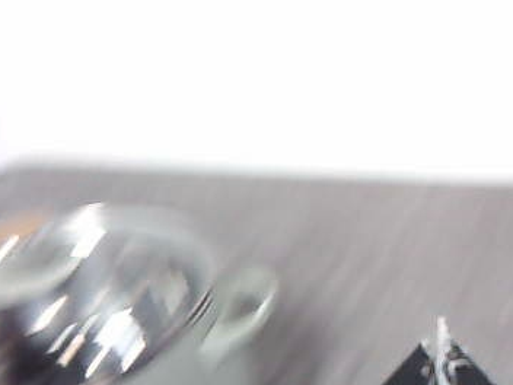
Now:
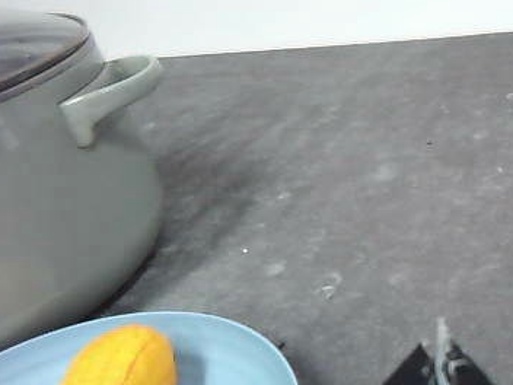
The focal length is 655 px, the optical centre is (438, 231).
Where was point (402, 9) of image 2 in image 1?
[443, 153]
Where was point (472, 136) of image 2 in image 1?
[502, 309]
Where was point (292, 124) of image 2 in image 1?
[348, 275]
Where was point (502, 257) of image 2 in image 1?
out of view
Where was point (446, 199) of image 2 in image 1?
hidden
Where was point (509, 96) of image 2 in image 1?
out of view
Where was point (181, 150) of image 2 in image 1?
hidden
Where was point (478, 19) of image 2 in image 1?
[509, 167]
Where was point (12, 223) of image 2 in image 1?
out of view
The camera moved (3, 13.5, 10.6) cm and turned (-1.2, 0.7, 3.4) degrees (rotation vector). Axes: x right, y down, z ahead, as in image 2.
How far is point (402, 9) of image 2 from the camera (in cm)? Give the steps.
Match in image 1: (443, 153)
Lens distortion: small
Corrected for the turn = (443, 153) rotated by (1.2, -0.7, -3.4) degrees = (430, 139)
Disparity in y = 139 - 9 = 130 px
Pixels from centre = 139 - 231 = -92 px
Depth = (focal length × move down - pixels from centre × move ahead) / disparity = (655 × 13.5 - (-92) × 10.6) / 130 = (8842.5 - (-975.2)) / 130 = 9817.7 / 130 = 75.5 cm
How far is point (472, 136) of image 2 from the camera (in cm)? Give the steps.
Match in image 1: (502, 309)
Lens distortion: small
Corrected for the turn = (502, 309) rotated by (1.2, -0.7, -3.4) degrees = (498, 291)
Disparity in y = 291 - 136 = 155 px
Pixels from centre = 291 - 231 = 60 px
Depth = (focal length × move down - pixels from centre × move ahead) / disparity = (655 × 13.5 - 60 × 10.6) / 155 = (8842.5 - 636) / 155 = 8206.5 / 155 = 52.9 cm
